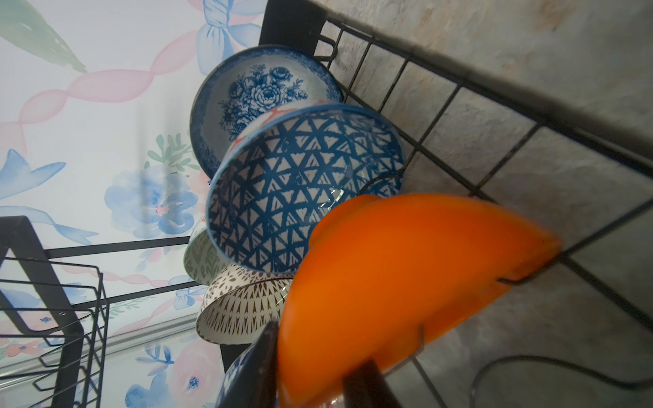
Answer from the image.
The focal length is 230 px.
distance from the surface at column 112, row 167 to the surface at column 129, row 259? Answer in millimetres. Answer: 204
Which has the lower depth value, the surface at column 89, row 31 or the surface at column 129, row 259? Answer: surface at column 89, row 31
What's the depth of the surface at column 81, row 357 in this frame? Answer in millimetres. Answer: 281
How far into the scene is the surface at column 112, row 167, counting from the camera? Answer in millimetres. Answer: 341
depth from camera for the surface at column 238, row 110
Answer in millimetres. Answer: 196
